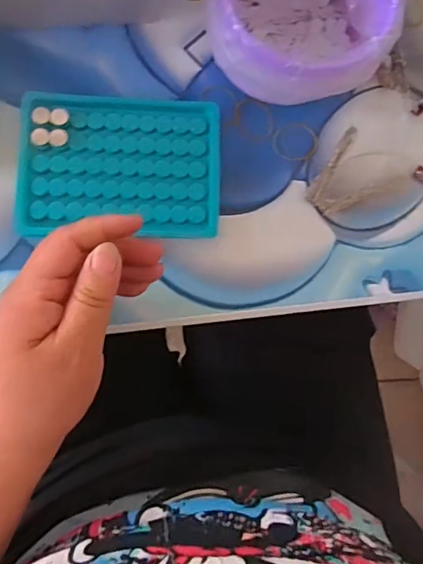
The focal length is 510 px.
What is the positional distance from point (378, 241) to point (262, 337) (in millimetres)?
129

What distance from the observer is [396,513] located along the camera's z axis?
1.377ft

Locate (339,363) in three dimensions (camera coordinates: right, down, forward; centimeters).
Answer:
(10.5, 6.4, 43.0)

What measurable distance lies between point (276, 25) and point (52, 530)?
35.3cm

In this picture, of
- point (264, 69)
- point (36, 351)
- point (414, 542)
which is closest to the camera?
point (36, 351)

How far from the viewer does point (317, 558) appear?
0.245 metres

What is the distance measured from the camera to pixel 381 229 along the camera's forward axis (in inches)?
14.76

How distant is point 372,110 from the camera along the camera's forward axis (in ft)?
1.237

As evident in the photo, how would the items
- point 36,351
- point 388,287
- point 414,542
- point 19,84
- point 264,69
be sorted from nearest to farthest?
point 36,351 → point 264,69 → point 19,84 → point 388,287 → point 414,542

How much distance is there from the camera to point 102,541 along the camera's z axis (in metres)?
0.271

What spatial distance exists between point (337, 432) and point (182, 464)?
12.6 centimetres

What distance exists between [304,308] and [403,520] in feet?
0.614

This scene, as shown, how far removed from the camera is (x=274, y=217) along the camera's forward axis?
0.367 metres

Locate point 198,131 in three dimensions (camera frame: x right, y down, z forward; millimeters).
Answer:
(-9, -107, 344)

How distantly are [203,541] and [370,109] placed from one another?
30.8cm

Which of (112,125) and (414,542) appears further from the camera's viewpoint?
(414,542)

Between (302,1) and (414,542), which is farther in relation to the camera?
(414,542)

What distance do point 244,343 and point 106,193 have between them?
181 mm

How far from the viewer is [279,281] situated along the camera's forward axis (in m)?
0.371

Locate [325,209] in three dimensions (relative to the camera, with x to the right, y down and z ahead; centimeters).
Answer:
(8.3, -5.4, 36.4)

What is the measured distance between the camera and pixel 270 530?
0.921ft

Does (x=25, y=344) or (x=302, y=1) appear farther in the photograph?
(x=302, y=1)

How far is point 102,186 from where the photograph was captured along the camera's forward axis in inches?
13.23
